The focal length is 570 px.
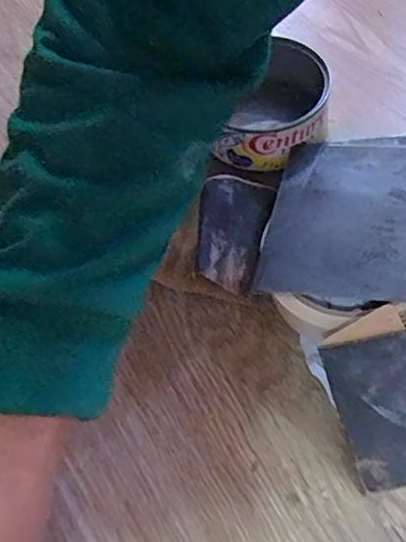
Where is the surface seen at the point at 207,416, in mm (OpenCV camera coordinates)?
(6, 68, 293)

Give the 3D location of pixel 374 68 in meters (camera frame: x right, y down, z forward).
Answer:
(0.124, -0.146, 0.382)

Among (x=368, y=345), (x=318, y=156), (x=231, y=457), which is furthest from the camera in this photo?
(x=318, y=156)

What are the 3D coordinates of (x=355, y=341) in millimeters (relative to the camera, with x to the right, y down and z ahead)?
(69, 30, 250)

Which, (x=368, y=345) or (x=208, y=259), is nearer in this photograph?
(x=368, y=345)

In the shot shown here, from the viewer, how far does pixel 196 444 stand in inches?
11.33

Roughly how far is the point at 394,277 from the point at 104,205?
0.140 m

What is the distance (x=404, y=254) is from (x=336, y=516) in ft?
0.404

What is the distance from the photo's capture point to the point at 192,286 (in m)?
0.324

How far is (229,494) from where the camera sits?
27.5 cm

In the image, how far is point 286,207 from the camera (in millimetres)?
310

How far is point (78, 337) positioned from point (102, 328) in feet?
0.034

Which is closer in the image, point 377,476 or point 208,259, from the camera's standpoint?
point 377,476

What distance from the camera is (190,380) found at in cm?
30.3

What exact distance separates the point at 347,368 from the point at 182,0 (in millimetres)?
172

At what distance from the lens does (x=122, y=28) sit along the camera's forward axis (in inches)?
9.09

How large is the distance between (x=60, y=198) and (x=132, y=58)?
0.207 ft

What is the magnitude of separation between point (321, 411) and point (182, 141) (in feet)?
0.478

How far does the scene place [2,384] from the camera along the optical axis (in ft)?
0.719

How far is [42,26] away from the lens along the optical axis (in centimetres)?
24.5

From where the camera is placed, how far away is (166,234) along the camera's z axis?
26.2cm

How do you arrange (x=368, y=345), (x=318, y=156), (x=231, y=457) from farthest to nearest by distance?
(x=318, y=156) → (x=231, y=457) → (x=368, y=345)
